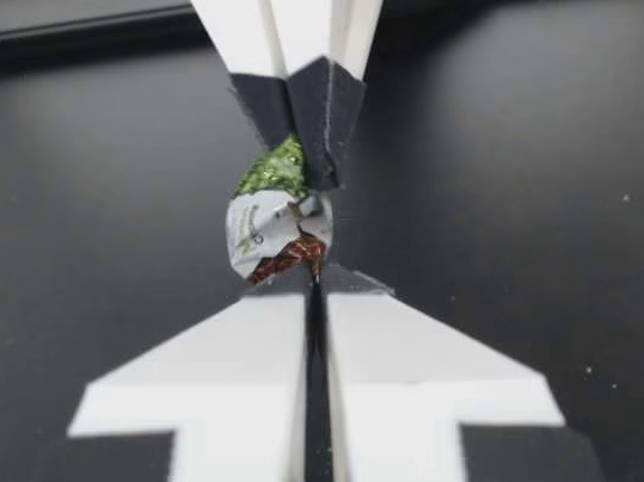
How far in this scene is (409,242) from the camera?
1.335 ft

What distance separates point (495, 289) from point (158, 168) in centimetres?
23.4

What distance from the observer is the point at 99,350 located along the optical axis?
1.273ft

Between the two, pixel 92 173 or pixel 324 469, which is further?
pixel 92 173

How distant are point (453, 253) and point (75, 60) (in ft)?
1.232

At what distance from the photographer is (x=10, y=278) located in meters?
0.439

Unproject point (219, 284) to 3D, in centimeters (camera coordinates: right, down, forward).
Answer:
(-5.5, 2.3, 40.8)

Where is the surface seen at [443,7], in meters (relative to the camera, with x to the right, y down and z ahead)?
(0.092, -0.177, 0.575)

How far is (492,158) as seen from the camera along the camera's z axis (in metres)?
0.444

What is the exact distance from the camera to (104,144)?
0.519 metres

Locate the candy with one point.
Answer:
(276, 222)

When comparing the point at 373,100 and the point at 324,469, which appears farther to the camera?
the point at 373,100

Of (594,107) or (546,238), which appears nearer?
(546,238)

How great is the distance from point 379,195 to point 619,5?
0.809 ft

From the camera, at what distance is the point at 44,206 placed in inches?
18.93

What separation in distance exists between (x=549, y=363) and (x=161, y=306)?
19.7 centimetres

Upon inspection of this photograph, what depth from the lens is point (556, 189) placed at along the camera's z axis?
41.7cm

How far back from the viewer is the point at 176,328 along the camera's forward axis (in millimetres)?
390
